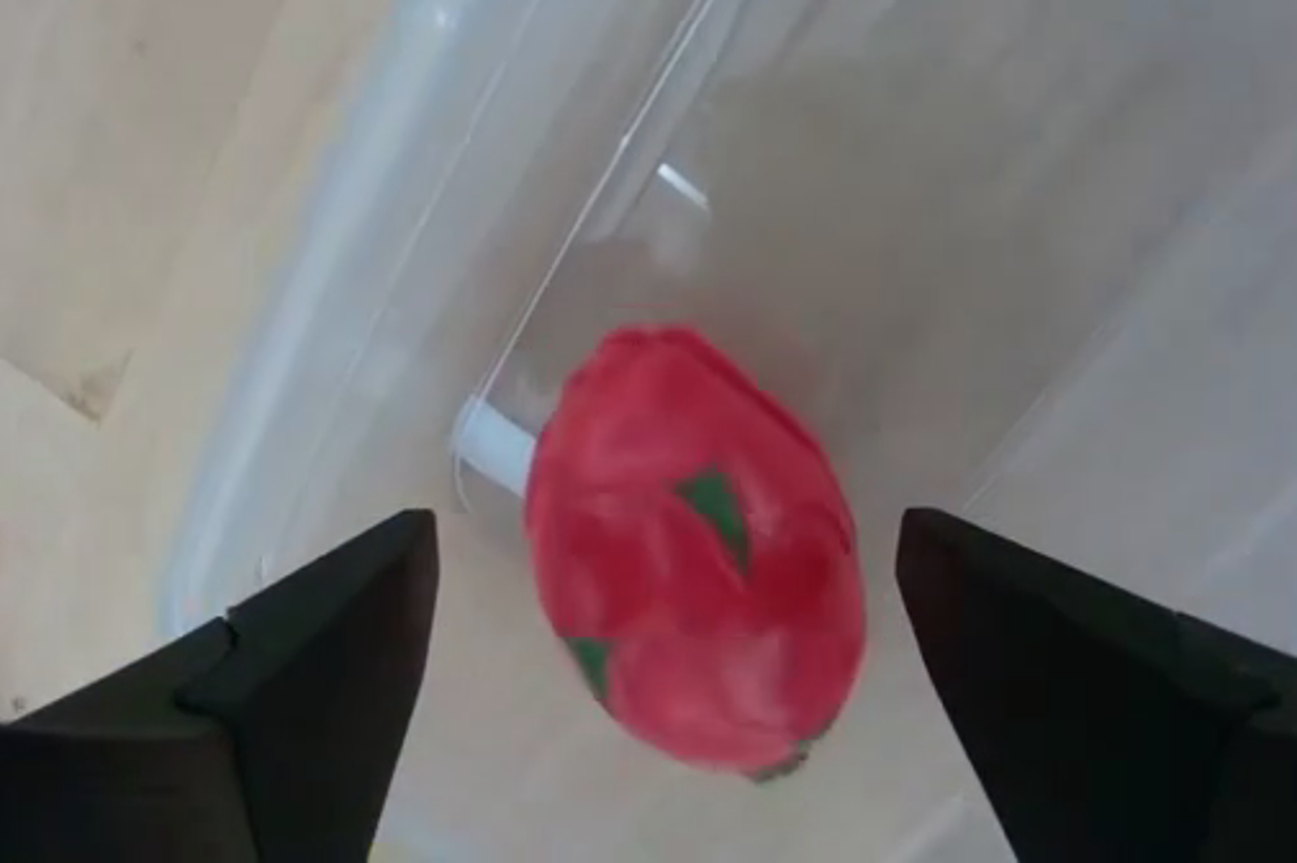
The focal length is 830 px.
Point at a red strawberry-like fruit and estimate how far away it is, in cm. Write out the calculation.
Position in the image: (697, 556)
Edges: (545, 425), (848, 695)
Size in the image = √((848 − 545)² + (695 − 425)²) = 406 px
True size ≈ 5.4 cm
Depth = focal length × true size / size in the image = 830 × 5.4 / 406 = 11.0 cm
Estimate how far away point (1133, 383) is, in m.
0.133
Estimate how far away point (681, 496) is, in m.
0.106
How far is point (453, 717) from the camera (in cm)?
17.8
